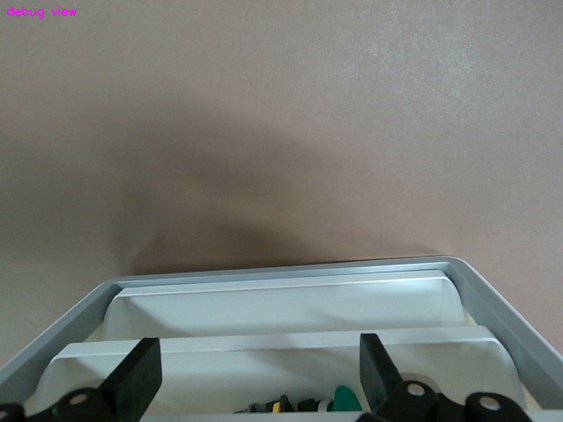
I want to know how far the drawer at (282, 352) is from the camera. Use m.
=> I'd estimate 0.186 m.
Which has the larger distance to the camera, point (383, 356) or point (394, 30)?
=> It would be point (394, 30).
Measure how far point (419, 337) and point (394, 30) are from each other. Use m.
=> approx 0.182 m
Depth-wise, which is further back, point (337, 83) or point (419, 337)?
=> Point (337, 83) sits farther back.
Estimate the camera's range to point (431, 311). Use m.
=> 0.243 m.
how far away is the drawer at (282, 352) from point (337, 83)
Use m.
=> About 0.170 m.
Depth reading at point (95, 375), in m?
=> I'd estimate 0.200 m.
